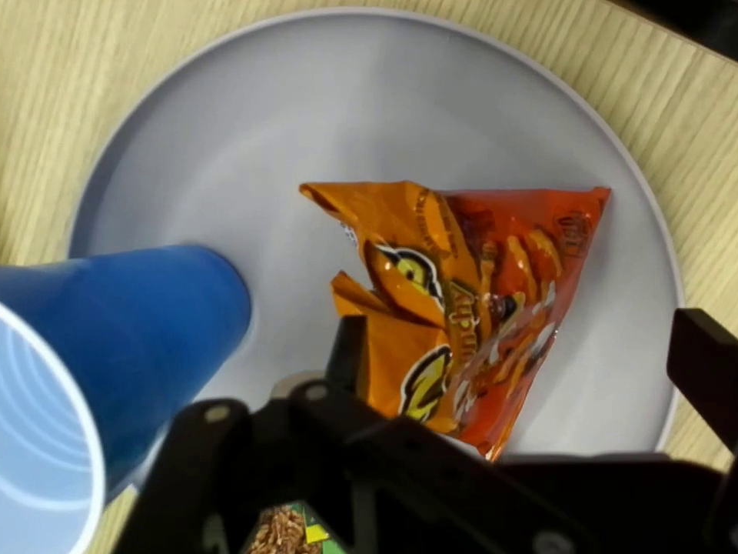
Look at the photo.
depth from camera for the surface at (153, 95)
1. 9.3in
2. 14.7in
1
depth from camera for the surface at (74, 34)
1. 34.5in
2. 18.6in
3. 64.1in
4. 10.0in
4
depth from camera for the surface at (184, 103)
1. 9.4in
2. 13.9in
1
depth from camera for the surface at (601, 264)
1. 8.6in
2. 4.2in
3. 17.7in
1
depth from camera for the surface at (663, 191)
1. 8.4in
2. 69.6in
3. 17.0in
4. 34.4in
1
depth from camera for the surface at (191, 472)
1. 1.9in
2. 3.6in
2
